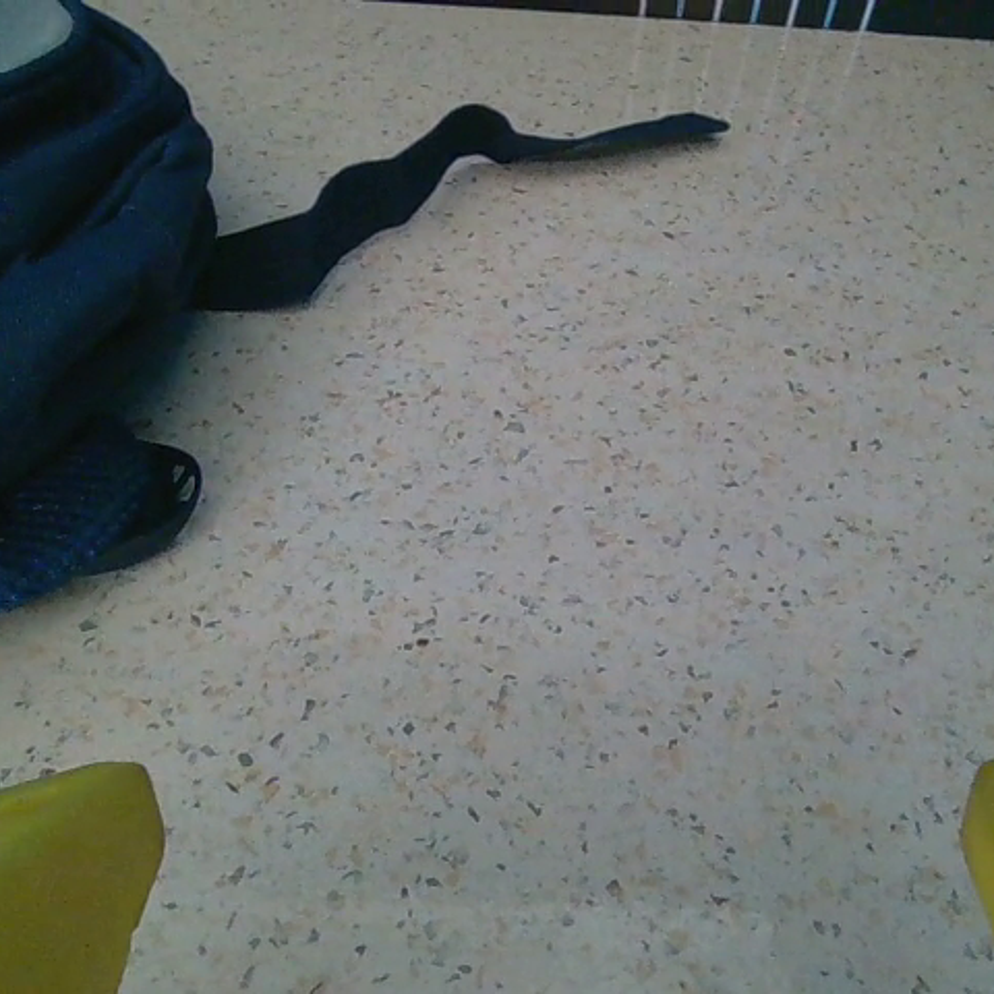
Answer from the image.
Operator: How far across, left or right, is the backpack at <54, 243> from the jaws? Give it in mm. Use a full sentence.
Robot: The lateral offset of the backpack at <54, 243> from the gripper fingertips is 112 millimeters left.
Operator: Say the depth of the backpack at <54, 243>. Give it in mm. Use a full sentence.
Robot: From where the picture was taken, the backpack at <54, 243> is about 179 millimeters away.
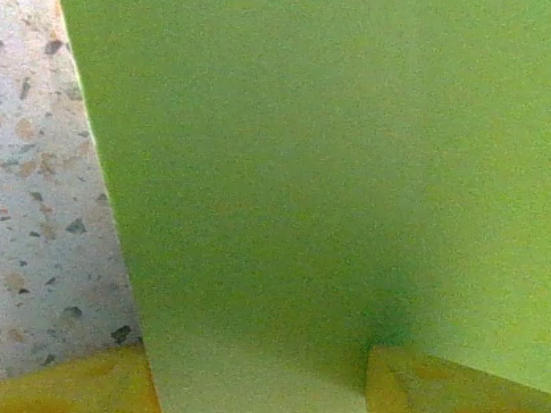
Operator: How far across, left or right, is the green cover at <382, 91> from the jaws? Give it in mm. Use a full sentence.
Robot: The lateral offset of the green cover at <382, 91> from the gripper fingertips is 17 millimeters right.
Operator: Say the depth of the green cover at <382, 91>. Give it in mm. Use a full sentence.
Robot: From where the picture was taken, the green cover at <382, 91> is about 74 millimeters away.
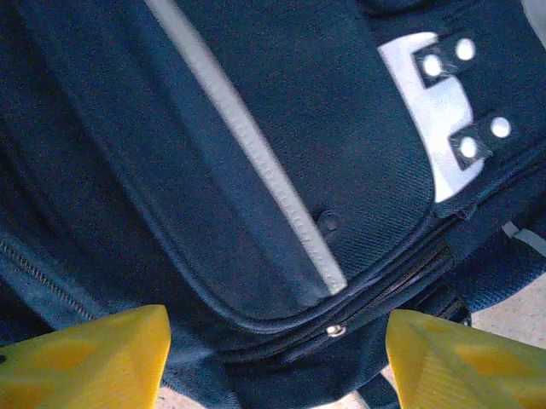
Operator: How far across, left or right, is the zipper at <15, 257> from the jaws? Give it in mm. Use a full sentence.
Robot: The lateral offset of the zipper at <15, 257> from the gripper fingertips is 88 millimeters left.
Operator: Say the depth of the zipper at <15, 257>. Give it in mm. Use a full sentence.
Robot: From where the picture was taken, the zipper at <15, 257> is about 110 millimeters away.
